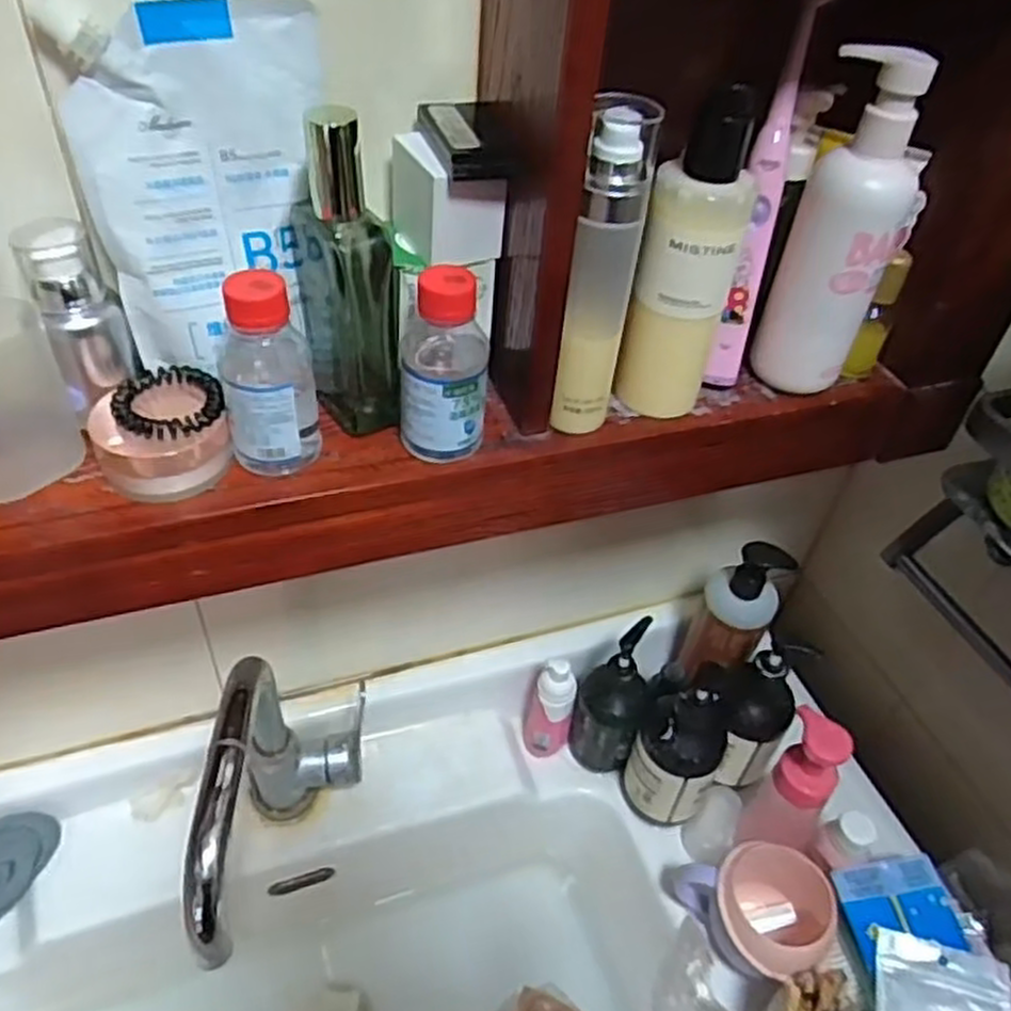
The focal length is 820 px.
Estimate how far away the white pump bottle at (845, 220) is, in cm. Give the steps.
Endpoints: (902, 47), (798, 395)
Real size ≈ 20.3 cm
Size in pixels = √((902 − 798)² + (395 − 47)²) = 363 px
Distance from the camera = focal length × real size / size in pixels = 820 × 20.3 / 363 = 45.9 cm
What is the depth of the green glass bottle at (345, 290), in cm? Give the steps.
Endpoints: (326, 105), (360, 437)
Real size ≈ 16.8 cm
Size in pixels = √((360 − 326)² + (437 − 105)²) = 334 px
Distance from the camera = focal length × real size / size in pixels = 820 × 16.8 / 334 = 41.2 cm
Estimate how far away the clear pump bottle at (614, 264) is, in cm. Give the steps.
Endpoints: (630, 95), (578, 434)
Real size ≈ 17.4 cm
Size in pixels = √((630 − 578)² + (434 − 95)²) = 343 px
Distance from the camera = focal length × real size / size in pixels = 820 × 17.4 / 343 = 41.6 cm
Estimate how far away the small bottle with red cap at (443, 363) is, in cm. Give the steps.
Endpoints: (441, 264), (441, 463)
Real size ≈ 10.2 cm
Size in pixels = 463 − 264 = 199 px
Distance from the camera = focal length × real size / size in pixels = 820 × 10.2 / 199 = 42.0 cm
